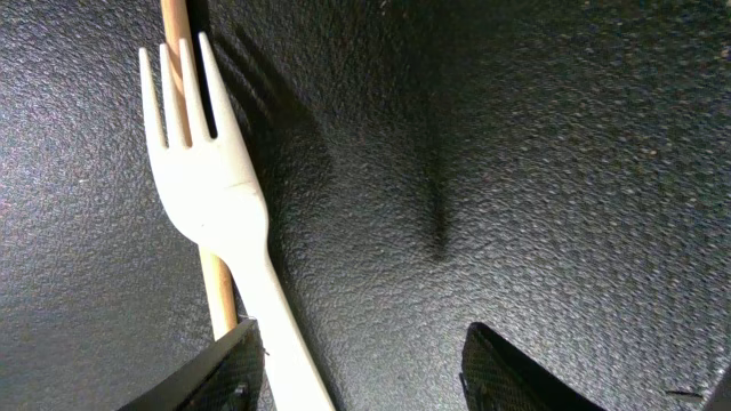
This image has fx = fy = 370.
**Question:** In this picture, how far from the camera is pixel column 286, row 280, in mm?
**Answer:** around 119 mm

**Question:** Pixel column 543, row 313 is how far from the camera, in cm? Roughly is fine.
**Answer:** around 12 cm

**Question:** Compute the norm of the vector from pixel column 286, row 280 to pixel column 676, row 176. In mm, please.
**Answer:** around 114 mm

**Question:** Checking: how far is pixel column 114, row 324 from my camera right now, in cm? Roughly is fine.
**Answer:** around 13 cm

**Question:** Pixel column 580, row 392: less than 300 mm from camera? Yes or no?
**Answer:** yes

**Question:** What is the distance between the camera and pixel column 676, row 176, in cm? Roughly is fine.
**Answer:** around 10 cm

